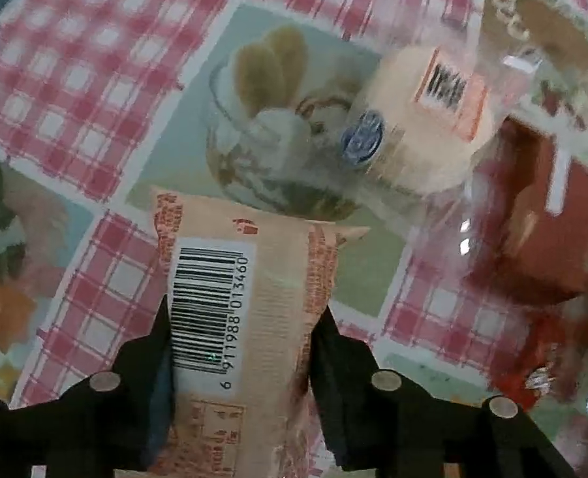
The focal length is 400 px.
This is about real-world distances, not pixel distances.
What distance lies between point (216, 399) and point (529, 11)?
0.27 meters

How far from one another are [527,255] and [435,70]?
0.265 feet

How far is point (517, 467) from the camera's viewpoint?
0.06 metres

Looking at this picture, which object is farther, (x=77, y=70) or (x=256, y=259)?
(x=77, y=70)

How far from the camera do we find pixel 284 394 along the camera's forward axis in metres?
0.10

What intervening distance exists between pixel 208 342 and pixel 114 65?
0.14m

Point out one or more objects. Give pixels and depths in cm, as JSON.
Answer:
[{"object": "peach barcode packet", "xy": [237, 330], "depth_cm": 9.4}]

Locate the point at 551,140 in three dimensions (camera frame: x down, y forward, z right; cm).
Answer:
(-4.0, 15.0, 11.7)

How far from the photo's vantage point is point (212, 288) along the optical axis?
0.10 m

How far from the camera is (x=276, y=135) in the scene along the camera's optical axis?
0.17 meters

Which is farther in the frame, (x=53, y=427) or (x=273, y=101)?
(x=273, y=101)

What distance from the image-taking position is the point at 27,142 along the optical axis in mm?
154

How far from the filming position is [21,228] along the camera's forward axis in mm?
148

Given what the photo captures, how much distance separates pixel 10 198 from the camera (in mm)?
149

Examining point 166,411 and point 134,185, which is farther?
point 134,185

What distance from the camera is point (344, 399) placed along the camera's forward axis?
78 mm

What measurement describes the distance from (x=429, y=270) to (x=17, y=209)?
0.18m

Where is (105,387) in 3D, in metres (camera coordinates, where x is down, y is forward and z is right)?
(0.031, 0.072, -0.037)
